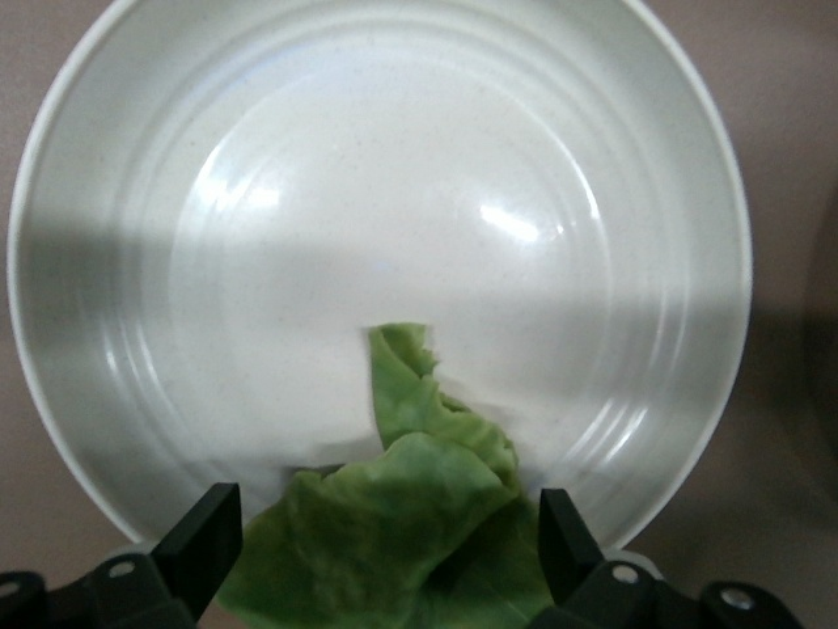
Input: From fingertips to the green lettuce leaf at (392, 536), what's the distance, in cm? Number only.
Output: 2.1
